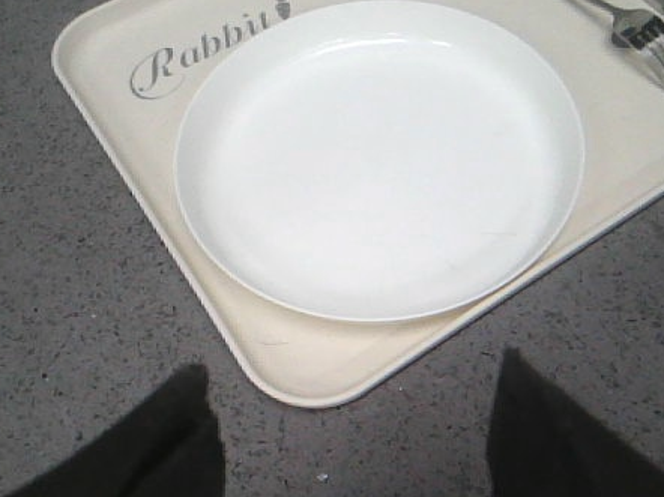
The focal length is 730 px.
How far off is the plate from whoever took this picture? Tell me briefly.
Close to 0.350 meters.
Does the plate measure less than 0.28 meters from side to side? Reply YES or NO.
YES
How far is the fork from where the picture was taken? Tell me briefly.
Maybe 0.367 meters.
